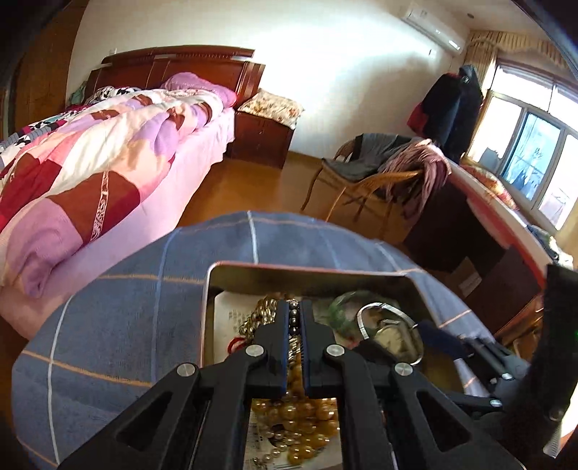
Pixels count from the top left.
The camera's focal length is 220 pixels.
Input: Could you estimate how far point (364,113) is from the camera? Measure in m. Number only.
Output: 1.97
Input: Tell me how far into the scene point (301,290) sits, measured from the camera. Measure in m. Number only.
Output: 0.19
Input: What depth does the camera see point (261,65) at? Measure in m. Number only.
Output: 1.45
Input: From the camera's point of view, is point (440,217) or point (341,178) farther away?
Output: point (440,217)
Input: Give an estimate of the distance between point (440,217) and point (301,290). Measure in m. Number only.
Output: 1.47
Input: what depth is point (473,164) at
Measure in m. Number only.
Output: 1.71
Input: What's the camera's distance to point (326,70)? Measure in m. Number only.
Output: 1.64
